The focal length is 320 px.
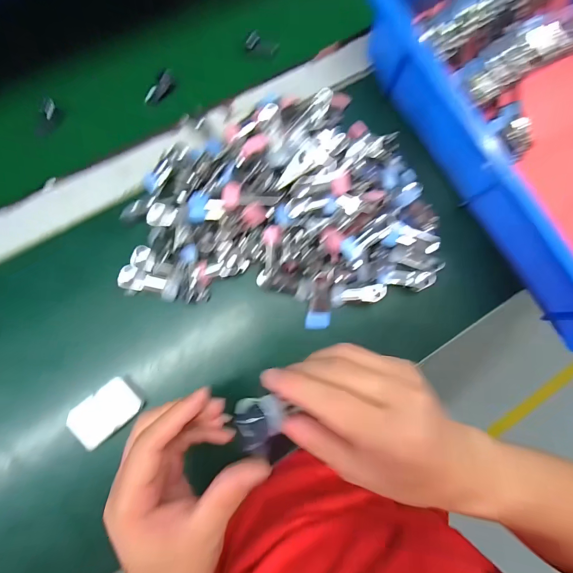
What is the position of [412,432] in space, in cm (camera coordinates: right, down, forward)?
(6.7, 7.6, 16.5)

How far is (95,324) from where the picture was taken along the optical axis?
0.51 m

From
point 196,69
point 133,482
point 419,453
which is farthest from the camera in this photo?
point 196,69

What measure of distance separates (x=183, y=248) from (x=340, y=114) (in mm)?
217

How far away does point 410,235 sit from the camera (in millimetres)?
328

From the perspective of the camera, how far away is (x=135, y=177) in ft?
1.10

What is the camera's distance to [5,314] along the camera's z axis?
38.0cm

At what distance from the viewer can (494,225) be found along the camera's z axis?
333mm

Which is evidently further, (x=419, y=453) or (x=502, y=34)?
(x=502, y=34)

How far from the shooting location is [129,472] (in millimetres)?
187

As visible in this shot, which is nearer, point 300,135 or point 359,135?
point 300,135

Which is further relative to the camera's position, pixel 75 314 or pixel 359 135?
pixel 75 314

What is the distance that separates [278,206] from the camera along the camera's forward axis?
30.6 centimetres

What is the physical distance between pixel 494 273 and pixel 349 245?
0.600 ft

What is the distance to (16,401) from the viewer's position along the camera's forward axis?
1.619ft

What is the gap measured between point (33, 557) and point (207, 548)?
672 millimetres

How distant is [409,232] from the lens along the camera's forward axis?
328 millimetres

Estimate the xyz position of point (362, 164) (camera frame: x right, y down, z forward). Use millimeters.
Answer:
(74, -116, 315)

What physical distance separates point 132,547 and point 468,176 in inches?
15.98

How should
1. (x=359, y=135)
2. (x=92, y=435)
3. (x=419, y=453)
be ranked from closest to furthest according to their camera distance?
(x=419, y=453), (x=92, y=435), (x=359, y=135)

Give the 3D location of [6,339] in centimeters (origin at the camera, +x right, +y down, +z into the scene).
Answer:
(-34.8, 6.7, 41.1)

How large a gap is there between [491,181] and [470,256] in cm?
9.6

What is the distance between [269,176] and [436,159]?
0.624 feet
